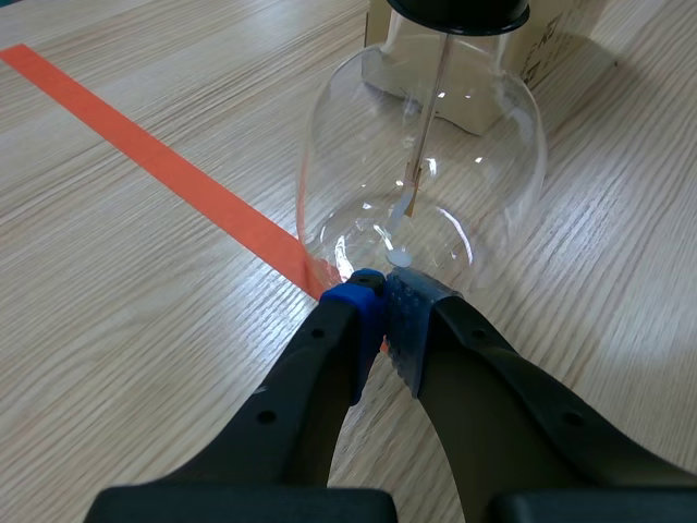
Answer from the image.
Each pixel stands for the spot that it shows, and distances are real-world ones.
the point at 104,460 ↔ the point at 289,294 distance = 0.093 m.
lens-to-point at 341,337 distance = 0.092 m.
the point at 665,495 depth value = 0.045 m.
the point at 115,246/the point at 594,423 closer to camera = The point at 594,423.
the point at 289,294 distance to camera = 0.193 m.
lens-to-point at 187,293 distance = 0.191 m.
